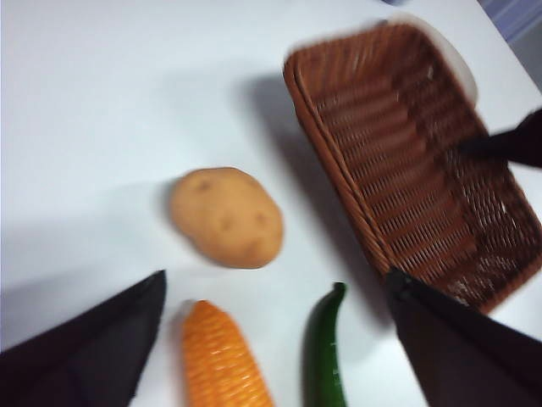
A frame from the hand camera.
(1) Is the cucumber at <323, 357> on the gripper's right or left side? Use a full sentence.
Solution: Relative to the gripper, the cucumber at <323, 357> is on the right.
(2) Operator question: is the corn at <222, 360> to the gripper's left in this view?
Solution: Yep.
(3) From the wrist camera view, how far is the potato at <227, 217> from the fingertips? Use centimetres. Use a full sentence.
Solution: The potato at <227, 217> is located 14 centimetres from the end effector's fingertips.
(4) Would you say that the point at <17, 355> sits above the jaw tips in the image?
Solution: Nope.
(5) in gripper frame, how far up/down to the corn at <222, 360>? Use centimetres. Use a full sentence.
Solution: The gripper's vertical error to the corn at <222, 360>, expressed in its own frame, is 9 centimetres down.
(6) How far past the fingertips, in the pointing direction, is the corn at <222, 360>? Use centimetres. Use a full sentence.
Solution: The axial distance from the jaws to the corn at <222, 360> is 7 centimetres.
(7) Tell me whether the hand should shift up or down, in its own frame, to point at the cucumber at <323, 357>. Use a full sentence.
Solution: In the gripper's frame, pointing straight at the cucumber at <323, 357> requires the gripper to move down.
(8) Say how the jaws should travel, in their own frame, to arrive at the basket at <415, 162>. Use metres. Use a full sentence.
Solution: Using the gripper's own axes, the move from the fingertips to the basket at <415, 162> is 0.15 metres to the right, 0.03 metres down and 0.29 metres forward.
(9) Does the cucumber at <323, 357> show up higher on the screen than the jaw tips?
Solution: Nope.
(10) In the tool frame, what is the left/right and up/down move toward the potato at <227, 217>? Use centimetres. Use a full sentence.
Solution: In the tool frame, pointing the fingers straight at the potato at <227, 217> calls for a shift of 3 centimetres to the left and 3 centimetres down.
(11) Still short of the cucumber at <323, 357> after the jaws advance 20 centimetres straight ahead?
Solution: Nope.
